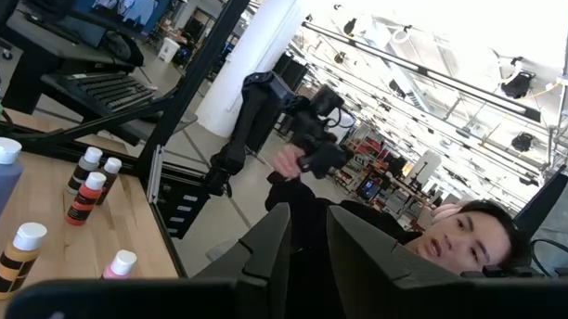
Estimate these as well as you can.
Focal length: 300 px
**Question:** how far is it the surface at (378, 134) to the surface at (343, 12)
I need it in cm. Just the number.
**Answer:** 175.1

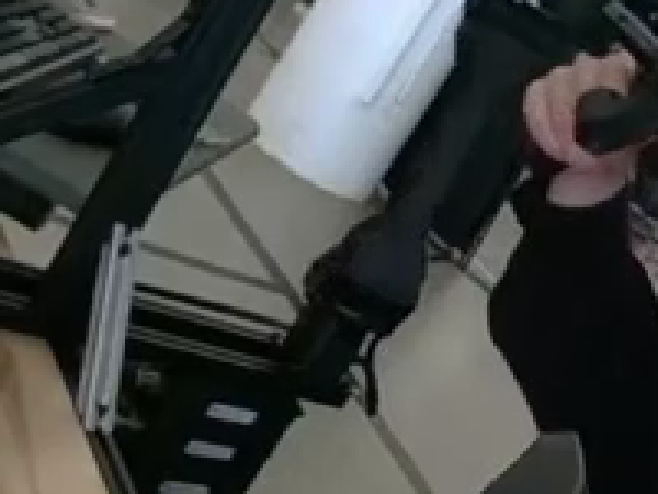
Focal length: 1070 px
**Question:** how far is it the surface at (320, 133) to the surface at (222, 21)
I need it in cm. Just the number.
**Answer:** 289.0

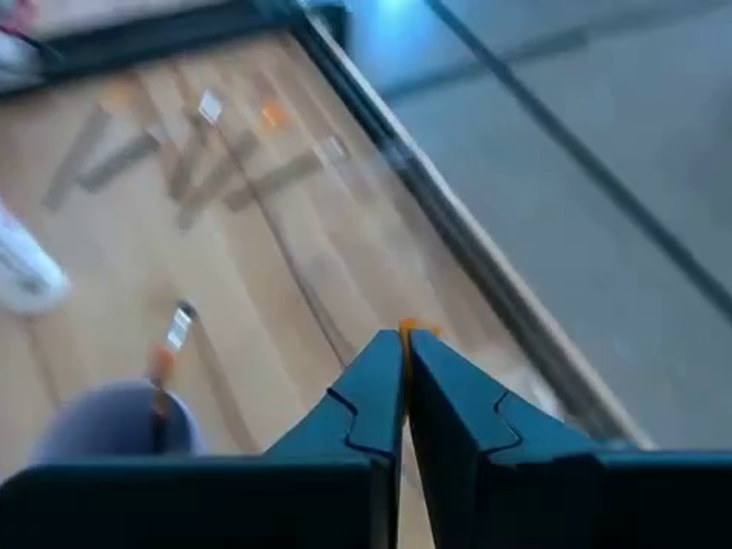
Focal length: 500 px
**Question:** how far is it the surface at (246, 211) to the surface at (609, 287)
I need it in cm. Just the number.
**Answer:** 131.5

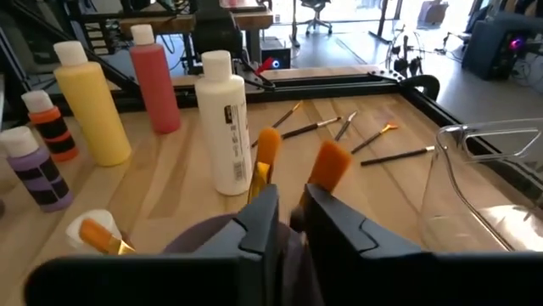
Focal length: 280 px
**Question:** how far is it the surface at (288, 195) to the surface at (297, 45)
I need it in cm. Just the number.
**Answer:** 376.0

